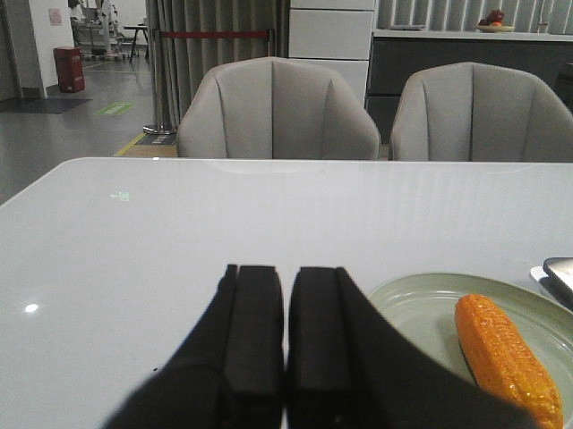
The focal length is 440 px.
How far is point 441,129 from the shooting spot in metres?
1.15

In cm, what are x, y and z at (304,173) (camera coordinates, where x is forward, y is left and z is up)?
(80.0, -3.2, 3.8)

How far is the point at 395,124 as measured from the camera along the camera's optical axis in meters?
1.09

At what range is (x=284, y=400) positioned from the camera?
0.239 feet

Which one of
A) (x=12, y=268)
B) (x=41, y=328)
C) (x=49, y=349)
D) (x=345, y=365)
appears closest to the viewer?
(x=345, y=365)

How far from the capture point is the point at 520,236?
1.914 feet

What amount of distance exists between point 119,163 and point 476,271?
24.72 inches

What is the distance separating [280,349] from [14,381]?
0.34 m

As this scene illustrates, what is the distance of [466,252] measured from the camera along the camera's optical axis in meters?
0.54

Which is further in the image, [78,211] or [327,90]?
[327,90]

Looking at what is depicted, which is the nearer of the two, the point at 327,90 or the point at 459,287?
the point at 459,287

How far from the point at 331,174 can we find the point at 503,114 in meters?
0.61

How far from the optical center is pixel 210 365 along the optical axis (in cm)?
7.4

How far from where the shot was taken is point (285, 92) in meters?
1.13

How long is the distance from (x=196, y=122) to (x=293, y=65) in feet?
1.00

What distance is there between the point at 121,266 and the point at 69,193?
10.09 inches

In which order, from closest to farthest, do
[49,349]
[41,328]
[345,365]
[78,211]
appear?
[345,365] → [49,349] → [41,328] → [78,211]

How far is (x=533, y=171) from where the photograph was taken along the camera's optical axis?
836 millimetres

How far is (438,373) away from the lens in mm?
71

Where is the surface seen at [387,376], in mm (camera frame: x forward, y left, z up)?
(68, -15, -28)

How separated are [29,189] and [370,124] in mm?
727

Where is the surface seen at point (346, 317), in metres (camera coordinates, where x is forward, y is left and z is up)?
(0.090, -0.012, -0.025)
